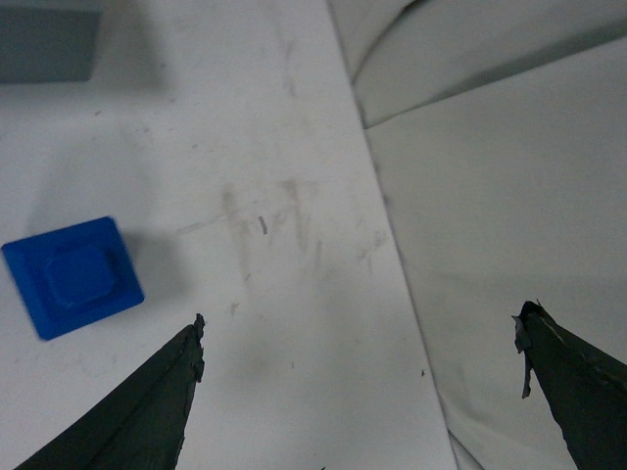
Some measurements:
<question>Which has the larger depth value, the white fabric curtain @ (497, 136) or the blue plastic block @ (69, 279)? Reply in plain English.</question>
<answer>Of the white fabric curtain @ (497, 136) and the blue plastic block @ (69, 279), the one with the larger depth is the white fabric curtain.</answer>
